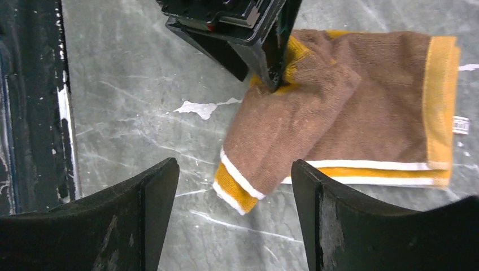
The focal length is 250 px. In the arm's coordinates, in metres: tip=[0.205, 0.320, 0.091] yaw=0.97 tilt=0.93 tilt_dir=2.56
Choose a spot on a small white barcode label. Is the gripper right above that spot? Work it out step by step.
Small white barcode label: at (461, 121)
Spot straight below the gripper: (238, 161)
Gap right in the picture ~ 0.205 m
Gap up in the picture ~ 0.036 m
Picture right, in the arm's axes = (cos(yaw), sin(yaw)) = (cos(0.97), sin(0.97)) = (0.565, 0.825)
Picture up, in the arm's axes = (-sin(yaw), cos(yaw)) = (-0.825, 0.565)
Move = gap right * picture right + gap up * picture up = 0.205 * (0.565, 0.825) + 0.036 * (-0.825, 0.565) = (0.086, 0.189) m
New position = tip + move = (0.205, 0.320) + (0.086, 0.189) = (0.291, 0.509) m
Distance to move = sqrt(0.086**2 + 0.189**2) = 0.208 m
Lined up (within 0.02 m)? 0.208 >= 0.02, so no
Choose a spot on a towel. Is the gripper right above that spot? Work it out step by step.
Towel: at (356, 117)
Spot straight below the gripper: (238, 161)
Gap right in the picture ~ 0.101 m
Gap up in the picture ~ 0.038 m
Picture right, in the arm's axes = (cos(yaw), sin(yaw)) = (cos(0.97), sin(0.97)) = (0.565, 0.825)
Picture up, in the arm's axes = (-sin(yaw), cos(yaw)) = (-0.825, 0.565)
Move = gap right * picture right + gap up * picture up = 0.101 * (0.565, 0.825) + 0.038 * (-0.825, 0.565) = (0.026, 0.105) m
New position = tip + move = (0.205, 0.320) + (0.026, 0.105) = (0.231, 0.425) m
Distance to move = sqrt(0.026**2 + 0.105**2) = 0.108 m
Lined up (within 0.02 m)? 0.108 >= 0.02, so no
